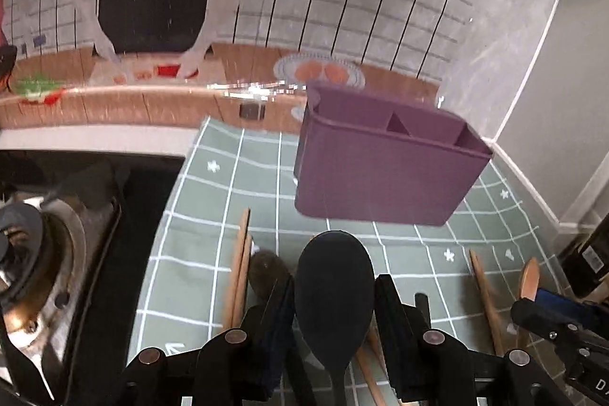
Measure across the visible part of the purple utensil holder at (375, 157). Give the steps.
Actual size ≈ 13.1 cm
Edges: (383, 221), (402, 100)
Size in pixels = √((402 - 383)² + (221 - 100)²) = 122 px
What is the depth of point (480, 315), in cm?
24.2
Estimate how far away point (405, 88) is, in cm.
36.9
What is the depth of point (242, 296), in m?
0.202
